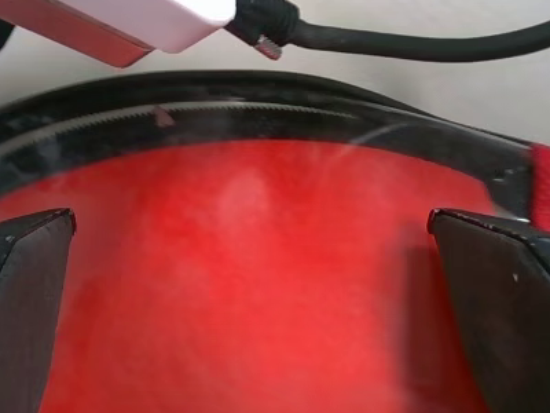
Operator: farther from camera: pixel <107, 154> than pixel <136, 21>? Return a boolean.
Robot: True
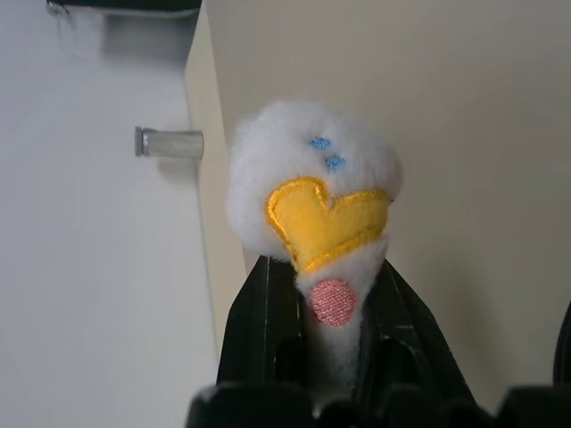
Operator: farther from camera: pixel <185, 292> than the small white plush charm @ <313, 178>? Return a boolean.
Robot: True
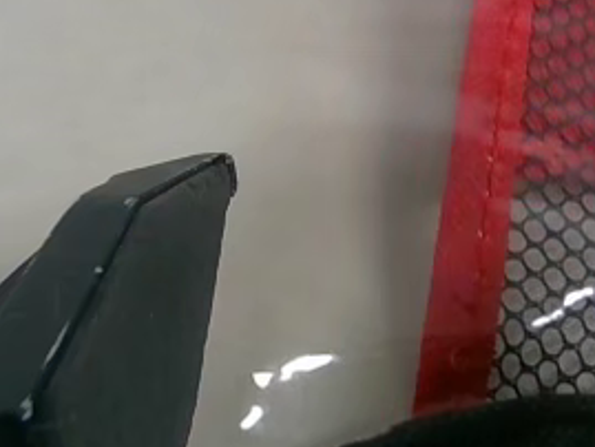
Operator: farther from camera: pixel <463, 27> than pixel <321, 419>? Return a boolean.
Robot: True
